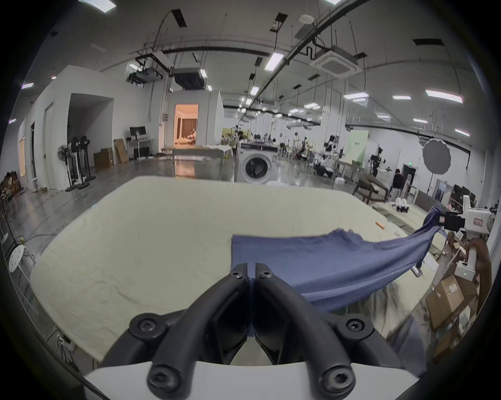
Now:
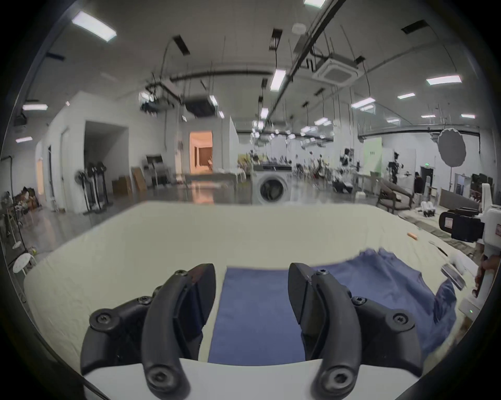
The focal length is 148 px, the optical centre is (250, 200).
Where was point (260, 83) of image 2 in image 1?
[254, 62]
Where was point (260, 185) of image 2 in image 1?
[245, 163]
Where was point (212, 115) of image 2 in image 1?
[201, 88]
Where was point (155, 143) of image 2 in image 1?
[139, 114]
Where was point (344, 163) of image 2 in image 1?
[328, 148]
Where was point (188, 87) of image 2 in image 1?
[179, 59]
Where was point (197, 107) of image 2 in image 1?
[186, 79]
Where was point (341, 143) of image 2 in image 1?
[328, 129]
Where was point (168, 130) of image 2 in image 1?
[154, 101]
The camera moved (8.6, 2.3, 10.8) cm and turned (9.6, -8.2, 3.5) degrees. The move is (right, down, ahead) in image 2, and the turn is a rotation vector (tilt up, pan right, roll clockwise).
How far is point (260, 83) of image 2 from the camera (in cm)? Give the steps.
Same point in image 1: (254, 62)
Lens distortion: too large to triangulate
Estimated depth ≈ 641.0 cm
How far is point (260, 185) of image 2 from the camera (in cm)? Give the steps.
Same point in image 1: (245, 163)
Lens distortion: small
Without the rotation = (245, 163) rotated by (-9.6, 8.2, -3.5) degrees = (265, 188)
Disparity in x = 265 - 260 = 5 px, too small to triangulate
Estimated depth ≈ 213.7 cm
